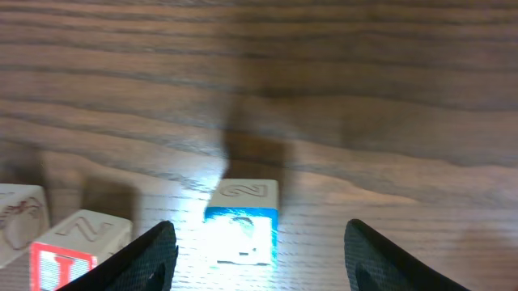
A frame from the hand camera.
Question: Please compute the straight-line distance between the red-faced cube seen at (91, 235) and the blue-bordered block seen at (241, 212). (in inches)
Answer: about 3.1 inches

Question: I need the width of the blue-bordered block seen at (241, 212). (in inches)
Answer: about 1.1 inches

